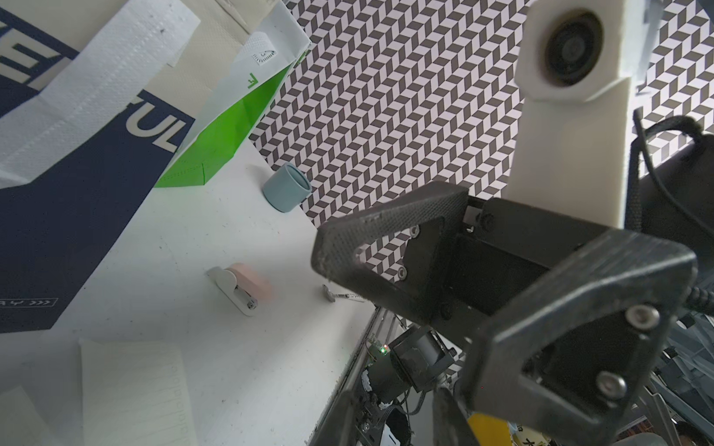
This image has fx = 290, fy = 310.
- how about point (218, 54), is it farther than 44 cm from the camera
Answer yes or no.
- no
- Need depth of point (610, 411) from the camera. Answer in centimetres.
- around 8.0 cm
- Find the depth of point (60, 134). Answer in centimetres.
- around 15.0 cm
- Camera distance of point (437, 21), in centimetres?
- around 67.2 cm
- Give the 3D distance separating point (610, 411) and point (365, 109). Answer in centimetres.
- around 73.0 cm
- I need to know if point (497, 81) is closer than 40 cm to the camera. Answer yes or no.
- no
